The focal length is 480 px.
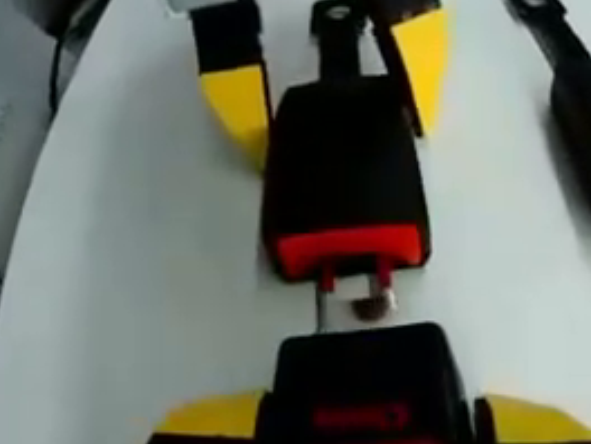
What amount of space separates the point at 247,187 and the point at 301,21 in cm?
10.7

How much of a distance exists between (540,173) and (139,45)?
8.86 inches

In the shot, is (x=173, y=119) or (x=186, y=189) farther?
(x=173, y=119)

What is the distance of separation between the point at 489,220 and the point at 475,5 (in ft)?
0.43

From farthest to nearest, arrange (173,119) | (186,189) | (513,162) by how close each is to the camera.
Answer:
(173,119)
(186,189)
(513,162)

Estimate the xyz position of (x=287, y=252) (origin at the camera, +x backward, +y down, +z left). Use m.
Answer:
(-0.134, 0.009, 0.002)

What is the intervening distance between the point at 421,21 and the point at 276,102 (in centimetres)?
7.9

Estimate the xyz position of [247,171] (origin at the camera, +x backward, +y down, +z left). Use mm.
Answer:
(-187, -20, 19)

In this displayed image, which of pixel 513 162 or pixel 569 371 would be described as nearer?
pixel 569 371

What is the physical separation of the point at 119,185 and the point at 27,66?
12.6 cm

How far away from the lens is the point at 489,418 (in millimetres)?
95

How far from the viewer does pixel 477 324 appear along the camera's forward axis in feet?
0.45

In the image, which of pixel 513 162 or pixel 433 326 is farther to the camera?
pixel 513 162

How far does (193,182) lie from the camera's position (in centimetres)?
19.0

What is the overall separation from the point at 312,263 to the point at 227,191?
0.06 metres

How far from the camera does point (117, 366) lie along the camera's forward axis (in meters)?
0.15

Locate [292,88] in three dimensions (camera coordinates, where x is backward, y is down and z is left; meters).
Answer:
(-0.171, -0.049, 0.002)

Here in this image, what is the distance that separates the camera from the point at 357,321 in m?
0.14

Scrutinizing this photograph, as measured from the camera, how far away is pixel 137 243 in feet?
0.59

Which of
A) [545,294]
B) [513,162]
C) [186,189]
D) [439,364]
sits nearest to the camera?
[439,364]

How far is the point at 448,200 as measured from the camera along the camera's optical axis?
0.527 ft

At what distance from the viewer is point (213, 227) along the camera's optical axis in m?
0.18

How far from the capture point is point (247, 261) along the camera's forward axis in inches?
6.54
